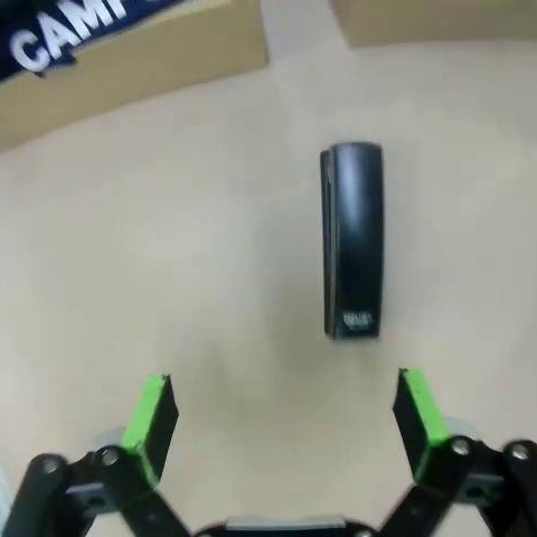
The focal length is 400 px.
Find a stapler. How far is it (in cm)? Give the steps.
Location: (354, 255)
Endpoints: (351, 142), (356, 339)
Size in the image = √((356 − 351)² + (339 − 142)²) = 197 px
Physical size ≈ 11.0 cm
Distance = focal length × physical size ÷ size in the image = 400 × 11.0 ÷ 197 = 22.3 cm
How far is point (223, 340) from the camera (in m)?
0.262
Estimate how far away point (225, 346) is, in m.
0.262
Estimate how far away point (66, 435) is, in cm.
27.0
